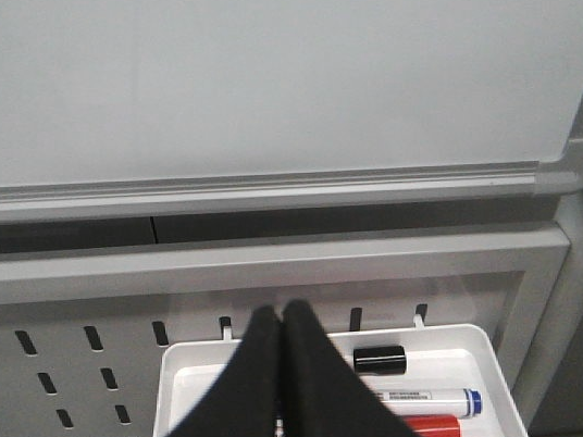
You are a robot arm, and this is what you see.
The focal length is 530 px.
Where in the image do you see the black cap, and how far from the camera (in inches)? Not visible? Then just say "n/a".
(x=381, y=360), 13.1 in
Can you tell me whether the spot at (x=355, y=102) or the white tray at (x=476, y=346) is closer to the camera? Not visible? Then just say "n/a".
The spot at (x=355, y=102).
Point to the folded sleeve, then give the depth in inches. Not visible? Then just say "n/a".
n/a
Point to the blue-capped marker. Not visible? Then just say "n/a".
(x=422, y=397)
